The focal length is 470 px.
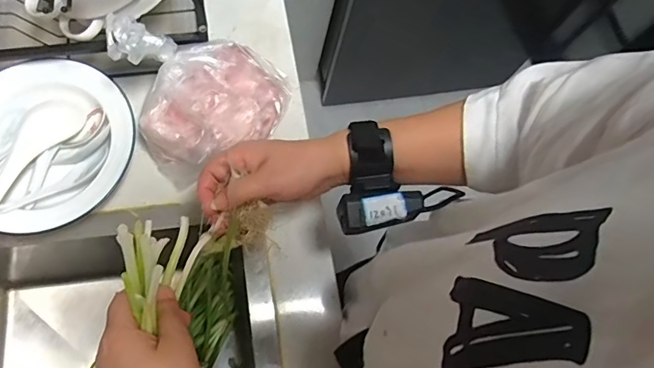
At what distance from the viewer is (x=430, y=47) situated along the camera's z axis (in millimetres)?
1468

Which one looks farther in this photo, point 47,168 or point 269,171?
point 47,168

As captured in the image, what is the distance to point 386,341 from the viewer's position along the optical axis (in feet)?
1.13

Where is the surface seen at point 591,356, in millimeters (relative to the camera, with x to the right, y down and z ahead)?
(100, 66, 206)

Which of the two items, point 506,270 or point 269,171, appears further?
point 269,171

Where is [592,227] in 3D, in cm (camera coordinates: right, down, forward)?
(11.4, 1.8, 22.9)

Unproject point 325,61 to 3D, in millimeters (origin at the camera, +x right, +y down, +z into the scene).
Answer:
(-10, -370, 1405)

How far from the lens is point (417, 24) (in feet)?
4.57

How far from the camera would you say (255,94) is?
510 mm

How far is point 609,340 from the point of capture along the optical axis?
20.3 cm

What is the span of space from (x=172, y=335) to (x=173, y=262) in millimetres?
61

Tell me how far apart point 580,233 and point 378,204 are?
0.19 m

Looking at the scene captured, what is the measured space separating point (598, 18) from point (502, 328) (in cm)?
142.8

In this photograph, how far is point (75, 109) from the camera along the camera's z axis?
48.7cm

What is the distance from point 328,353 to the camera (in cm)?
49.0

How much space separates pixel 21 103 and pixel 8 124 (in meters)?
0.03

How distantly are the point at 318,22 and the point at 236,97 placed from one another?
0.84 meters

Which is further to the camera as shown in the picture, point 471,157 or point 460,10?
point 460,10

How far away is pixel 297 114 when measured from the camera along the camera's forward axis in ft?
1.85

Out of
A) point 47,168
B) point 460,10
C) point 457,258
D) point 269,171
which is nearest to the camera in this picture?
point 457,258

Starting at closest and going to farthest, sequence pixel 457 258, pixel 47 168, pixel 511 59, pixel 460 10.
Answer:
pixel 457 258 < pixel 47 168 < pixel 460 10 < pixel 511 59

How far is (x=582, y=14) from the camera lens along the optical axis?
1.41 metres

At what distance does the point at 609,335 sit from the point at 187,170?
0.38m
